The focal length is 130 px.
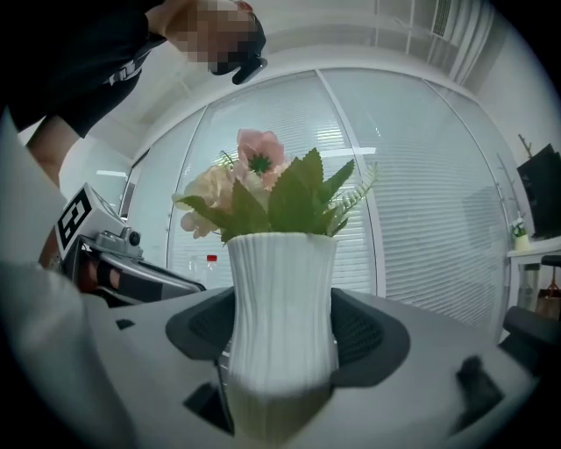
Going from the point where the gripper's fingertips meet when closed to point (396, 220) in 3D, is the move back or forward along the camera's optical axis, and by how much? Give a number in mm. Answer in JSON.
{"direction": "forward", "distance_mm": 307}

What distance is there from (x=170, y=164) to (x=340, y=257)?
1.432 m

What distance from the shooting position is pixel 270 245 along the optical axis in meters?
0.065

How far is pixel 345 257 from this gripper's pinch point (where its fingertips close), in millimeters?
433

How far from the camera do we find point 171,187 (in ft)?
2.669

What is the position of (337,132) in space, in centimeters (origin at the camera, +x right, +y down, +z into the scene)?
(28.5, -45.7, 56.2)

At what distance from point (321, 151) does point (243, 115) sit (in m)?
0.689

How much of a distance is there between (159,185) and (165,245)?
58.5cm

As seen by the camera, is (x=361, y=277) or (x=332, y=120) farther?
(x=332, y=120)

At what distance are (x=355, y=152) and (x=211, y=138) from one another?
0.951 metres

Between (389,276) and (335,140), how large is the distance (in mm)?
635

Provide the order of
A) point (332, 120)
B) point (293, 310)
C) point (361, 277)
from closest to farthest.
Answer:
point (293, 310) < point (361, 277) < point (332, 120)

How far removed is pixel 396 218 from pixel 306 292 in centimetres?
55.6

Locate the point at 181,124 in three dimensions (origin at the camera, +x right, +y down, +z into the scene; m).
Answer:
(-1.155, -1.135, 1.093)

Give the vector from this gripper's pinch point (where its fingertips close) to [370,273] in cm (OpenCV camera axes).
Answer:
(33.2, 12.8, 30.7)

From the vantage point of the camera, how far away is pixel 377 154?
48.1cm

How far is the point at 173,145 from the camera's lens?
99.1 cm

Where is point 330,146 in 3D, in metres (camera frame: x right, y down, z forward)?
(0.232, -0.366, 0.560)

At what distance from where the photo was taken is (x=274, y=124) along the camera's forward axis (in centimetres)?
68.5

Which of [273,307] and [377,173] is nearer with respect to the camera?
[273,307]

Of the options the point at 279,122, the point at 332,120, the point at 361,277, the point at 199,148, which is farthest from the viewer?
the point at 199,148

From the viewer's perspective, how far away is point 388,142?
476 mm

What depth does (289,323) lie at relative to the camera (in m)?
0.063

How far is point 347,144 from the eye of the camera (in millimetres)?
533

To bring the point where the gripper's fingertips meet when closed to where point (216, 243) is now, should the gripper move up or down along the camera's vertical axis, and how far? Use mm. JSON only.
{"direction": "down", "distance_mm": 44}

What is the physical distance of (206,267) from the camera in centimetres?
58.0
